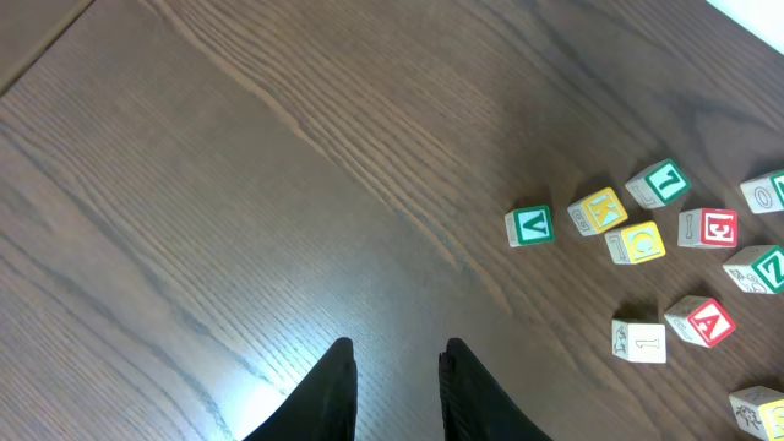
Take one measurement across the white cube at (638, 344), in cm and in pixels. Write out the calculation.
Physical span ≈ 3.1 cm
Edges: (638, 362), (640, 323)
Span in pixels = √((640 - 638)² + (362 - 323)²) = 39 px
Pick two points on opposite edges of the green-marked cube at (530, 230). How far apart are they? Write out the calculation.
Physical span ≈ 2.9 cm
Edges: (527, 209), (532, 244)
Span in pixels = √((532 - 527)² + (244 - 209)²) = 35 px
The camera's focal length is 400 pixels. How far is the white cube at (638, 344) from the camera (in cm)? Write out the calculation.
Depth = focal length · physical span / span in pixels = 400 · 3.1 / 39 = 31.8 cm
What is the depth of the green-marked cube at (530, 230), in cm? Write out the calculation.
Depth = focal length · physical span / span in pixels = 400 · 2.9 / 35 = 33.1 cm
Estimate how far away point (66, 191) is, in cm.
38.0
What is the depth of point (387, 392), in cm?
34.9
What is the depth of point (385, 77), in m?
0.381
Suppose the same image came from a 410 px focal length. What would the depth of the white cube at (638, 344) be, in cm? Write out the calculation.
Depth = focal length · physical span / span in pixels = 410 · 3.1 / 39 = 32.6 cm
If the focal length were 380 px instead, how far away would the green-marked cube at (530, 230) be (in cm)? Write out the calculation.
Depth = focal length · physical span / span in pixels = 380 · 2.9 / 35 = 31.5 cm
